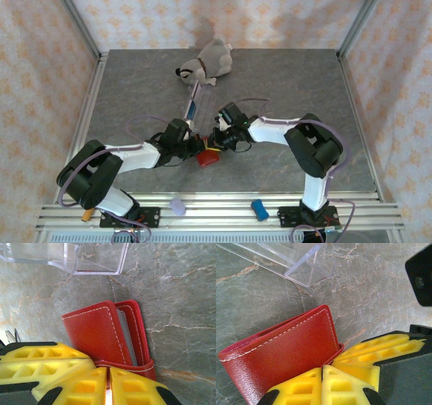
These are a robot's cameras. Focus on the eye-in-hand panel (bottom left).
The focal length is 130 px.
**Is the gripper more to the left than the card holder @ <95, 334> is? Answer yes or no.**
no

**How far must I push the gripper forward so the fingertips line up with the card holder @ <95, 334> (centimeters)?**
Around 1.2 cm to go.

